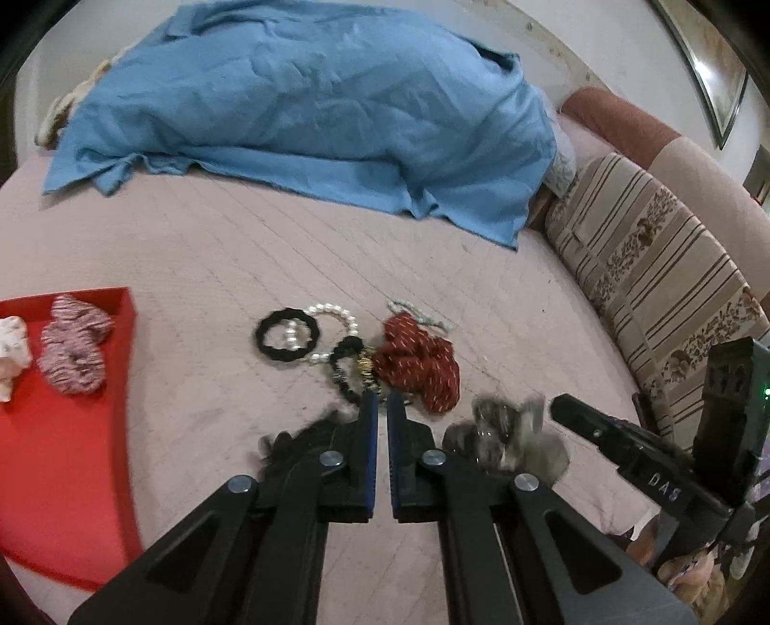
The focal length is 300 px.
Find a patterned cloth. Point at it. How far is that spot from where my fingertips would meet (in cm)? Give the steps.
Where the fingertips would meet: pixel (382, 399), depth ≈ 13.1 cm
Patterned cloth: pixel (415, 361), depth ≈ 25.4 cm
Ahead = object depth - fingertip depth = 25.4 - 13.1 = 12.3 cm
Right of the fingertips ≈ 2.9 cm
Down from the fingertips ≈ -0.1 cm
Total distance = √(ahead² + right² + down²) = √(12.3² + 2.9² + (-0.1)²) = 12.6 cm
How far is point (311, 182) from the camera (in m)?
0.42
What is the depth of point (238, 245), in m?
0.30
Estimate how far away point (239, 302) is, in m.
0.26
